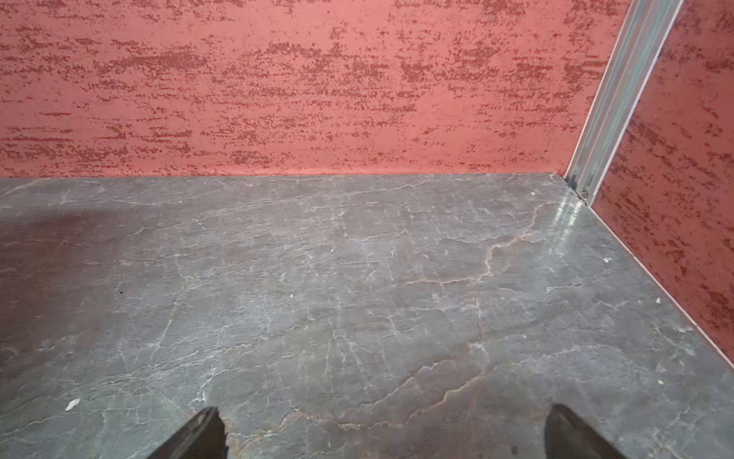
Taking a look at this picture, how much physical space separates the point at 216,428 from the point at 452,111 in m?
0.41

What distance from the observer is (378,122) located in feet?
1.42

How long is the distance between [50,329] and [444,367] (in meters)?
0.30

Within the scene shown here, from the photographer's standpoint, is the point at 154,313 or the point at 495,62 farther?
the point at 495,62

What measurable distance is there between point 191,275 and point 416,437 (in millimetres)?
230

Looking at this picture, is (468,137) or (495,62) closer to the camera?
(495,62)

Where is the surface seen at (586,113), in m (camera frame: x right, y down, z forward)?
(0.291, -0.141, 0.423)

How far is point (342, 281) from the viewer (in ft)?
0.96

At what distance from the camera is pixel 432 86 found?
1.329 ft

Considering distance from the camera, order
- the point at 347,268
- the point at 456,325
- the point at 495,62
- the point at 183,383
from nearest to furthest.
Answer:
the point at 183,383
the point at 456,325
the point at 347,268
the point at 495,62

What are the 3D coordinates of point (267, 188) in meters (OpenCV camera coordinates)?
(-0.121, -0.047, 0.412)

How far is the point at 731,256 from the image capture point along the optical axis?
27.9 centimetres

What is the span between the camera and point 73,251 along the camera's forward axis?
32.8 centimetres

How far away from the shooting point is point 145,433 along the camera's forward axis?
7.90 inches

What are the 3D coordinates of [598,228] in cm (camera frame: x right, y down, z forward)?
(25.1, -0.1, 34.4)

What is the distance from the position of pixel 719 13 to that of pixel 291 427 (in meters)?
0.48

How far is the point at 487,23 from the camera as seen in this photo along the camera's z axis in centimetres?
36.7

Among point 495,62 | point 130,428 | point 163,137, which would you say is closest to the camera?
point 130,428

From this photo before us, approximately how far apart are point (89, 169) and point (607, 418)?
0.63 metres

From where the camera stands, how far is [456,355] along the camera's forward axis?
0.771 ft

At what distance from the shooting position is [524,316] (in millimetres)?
260

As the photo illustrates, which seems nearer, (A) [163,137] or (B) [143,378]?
(B) [143,378]

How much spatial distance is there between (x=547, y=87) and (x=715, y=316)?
0.28m
